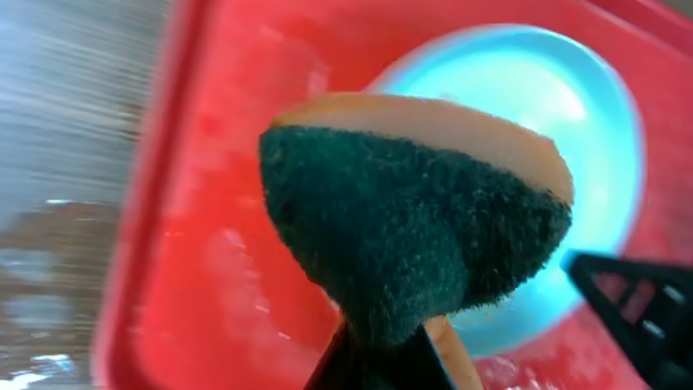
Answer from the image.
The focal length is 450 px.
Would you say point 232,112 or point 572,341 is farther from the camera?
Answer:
point 572,341
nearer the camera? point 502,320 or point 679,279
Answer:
point 679,279
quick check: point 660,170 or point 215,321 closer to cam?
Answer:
point 215,321
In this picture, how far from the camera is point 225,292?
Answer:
232 millimetres
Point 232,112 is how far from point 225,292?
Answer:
90 millimetres
